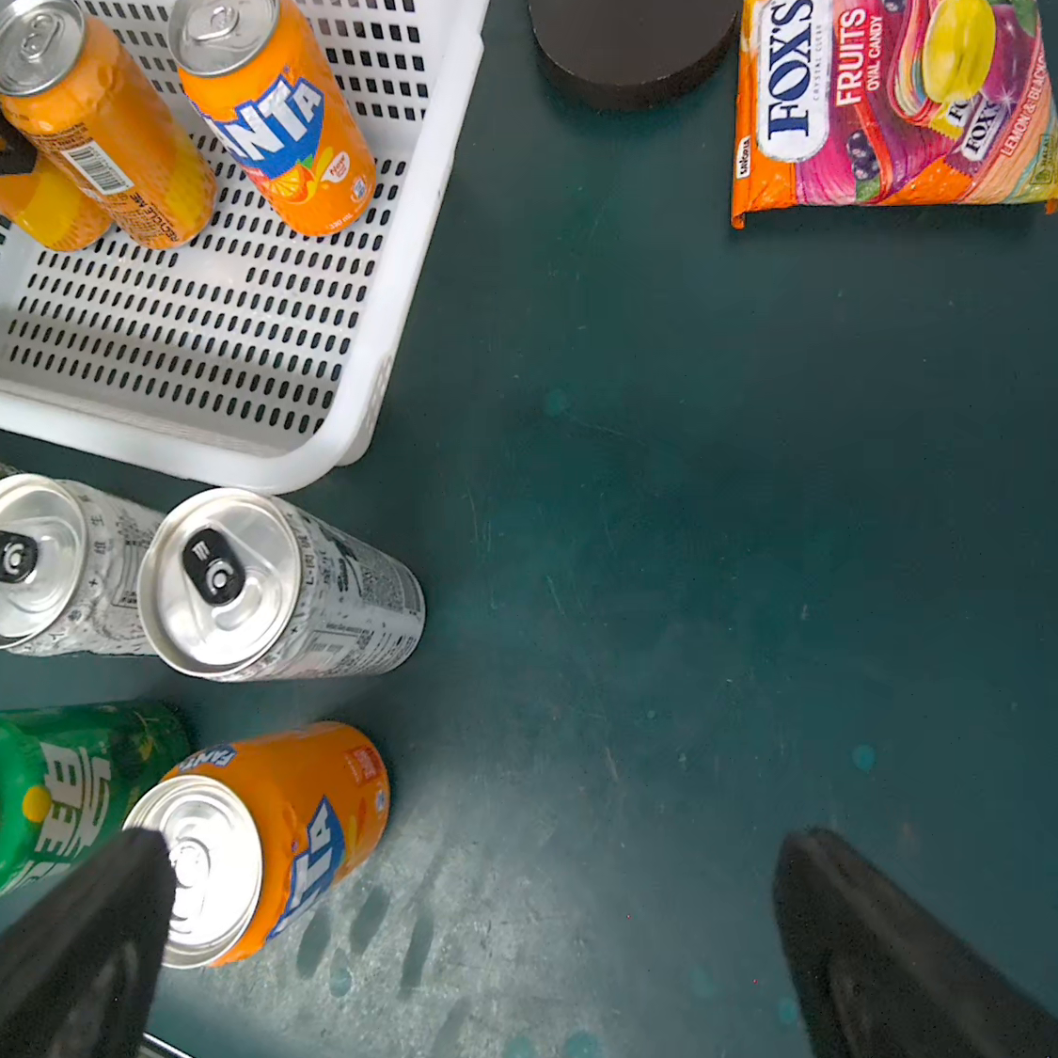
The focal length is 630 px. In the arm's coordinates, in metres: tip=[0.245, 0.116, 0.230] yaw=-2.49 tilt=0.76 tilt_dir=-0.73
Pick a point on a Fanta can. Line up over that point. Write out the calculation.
Fanta can: at (282, 114)
Going straight down, the gripper lands at: (540, 761)
Offset right in the picture: about -0.109 m
Offset up in the picture: about 0.271 m
Picture right, in the arm's axes = (cos(yaw), sin(yaw)) = (cos(-2.49), sin(-2.49)) = (-0.795, -0.606)
Picture up, in the arm's axes = (-sin(yaw), cos(yaw)) = (0.606, -0.795)
Move = offset right * picture right + offset up * picture up = -0.109 * (-0.795, -0.606) + 0.271 * (0.606, -0.795) = (0.251, -0.149) m
Goal = tip + move = (0.245, 0.116) + (0.251, -0.149) = (0.496, -0.033) m
Distance to move = sqrt(0.251^2 + (-0.149)^2) = 0.292 m
Lined up before moving (within 0.02 m)? 0.292 >= 0.02, so no
